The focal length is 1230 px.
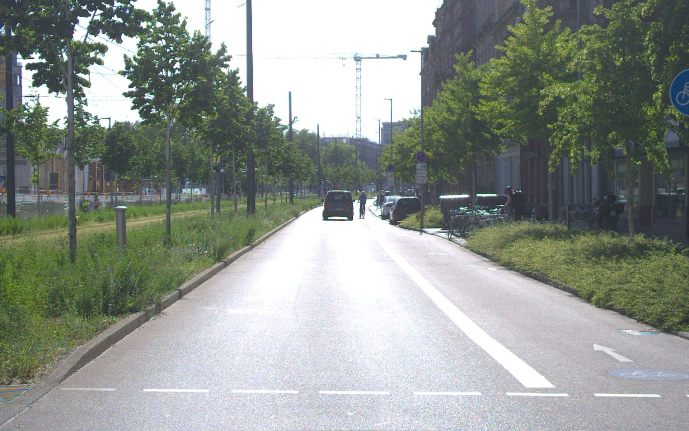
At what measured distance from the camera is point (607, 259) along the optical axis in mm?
22164

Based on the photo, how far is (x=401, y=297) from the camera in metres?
19.0

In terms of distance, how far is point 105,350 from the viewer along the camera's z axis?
11.4 metres

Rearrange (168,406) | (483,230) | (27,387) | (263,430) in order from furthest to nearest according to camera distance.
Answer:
(483,230) → (27,387) → (168,406) → (263,430)

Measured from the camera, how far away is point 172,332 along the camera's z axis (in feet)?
44.5

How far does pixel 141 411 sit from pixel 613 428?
329cm

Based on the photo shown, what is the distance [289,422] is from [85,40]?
33.9 ft

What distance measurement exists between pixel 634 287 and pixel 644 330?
2.68 m

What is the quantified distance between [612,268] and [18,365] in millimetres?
12541

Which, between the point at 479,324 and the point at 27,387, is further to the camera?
the point at 479,324

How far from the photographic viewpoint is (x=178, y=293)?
624 inches

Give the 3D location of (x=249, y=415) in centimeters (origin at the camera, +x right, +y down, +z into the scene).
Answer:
(-66, 144, 876)

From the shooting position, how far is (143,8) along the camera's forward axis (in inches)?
648

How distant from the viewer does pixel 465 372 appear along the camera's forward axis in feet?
35.8

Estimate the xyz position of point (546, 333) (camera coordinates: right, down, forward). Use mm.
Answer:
(2374, 1411, 14310)

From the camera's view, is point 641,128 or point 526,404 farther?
point 641,128

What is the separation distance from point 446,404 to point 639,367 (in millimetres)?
3007

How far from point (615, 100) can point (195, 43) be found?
9040mm

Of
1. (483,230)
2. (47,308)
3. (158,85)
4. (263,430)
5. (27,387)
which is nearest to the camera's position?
(263,430)

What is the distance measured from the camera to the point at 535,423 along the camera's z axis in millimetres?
8406

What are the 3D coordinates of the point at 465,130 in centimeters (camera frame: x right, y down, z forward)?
(571, -367, 5674)

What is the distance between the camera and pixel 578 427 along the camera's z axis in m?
8.33

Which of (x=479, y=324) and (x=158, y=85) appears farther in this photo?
(x=158, y=85)
